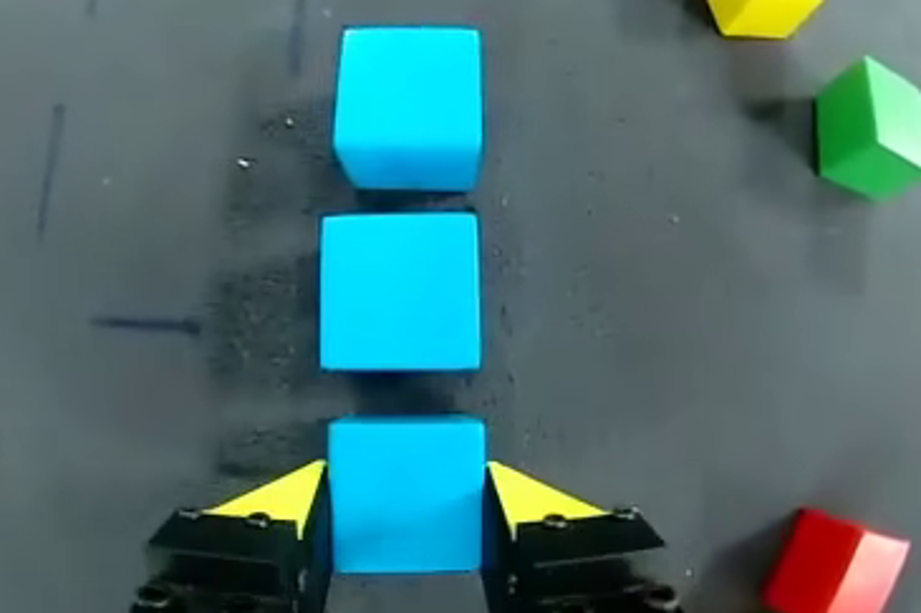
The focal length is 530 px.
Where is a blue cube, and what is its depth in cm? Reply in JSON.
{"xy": [407, 79], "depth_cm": 10.7}
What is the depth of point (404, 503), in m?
0.10
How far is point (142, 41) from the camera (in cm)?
14.8
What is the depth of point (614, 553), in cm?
6.5
